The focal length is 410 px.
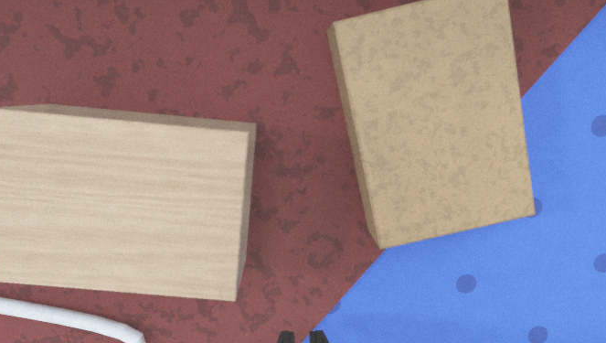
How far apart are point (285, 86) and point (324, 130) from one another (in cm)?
2.0

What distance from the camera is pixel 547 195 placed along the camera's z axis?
154mm

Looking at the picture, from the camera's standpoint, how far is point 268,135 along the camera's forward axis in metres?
0.144

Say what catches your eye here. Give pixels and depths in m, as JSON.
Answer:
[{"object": "box", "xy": [434, 115], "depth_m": 0.123}, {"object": "block", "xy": [119, 199], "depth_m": 0.114}]

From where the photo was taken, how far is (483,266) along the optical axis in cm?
15.9

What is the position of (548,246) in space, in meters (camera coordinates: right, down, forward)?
(0.093, 0.028, 0.158)

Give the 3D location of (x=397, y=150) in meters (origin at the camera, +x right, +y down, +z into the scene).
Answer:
(0.028, -0.006, 0.125)

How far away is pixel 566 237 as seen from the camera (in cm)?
15.8

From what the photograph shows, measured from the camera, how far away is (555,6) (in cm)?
13.9

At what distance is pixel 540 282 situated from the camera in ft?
0.528

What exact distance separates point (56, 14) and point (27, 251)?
7.7 cm

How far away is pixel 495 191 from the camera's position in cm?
12.9

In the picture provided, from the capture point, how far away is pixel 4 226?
4.48 inches
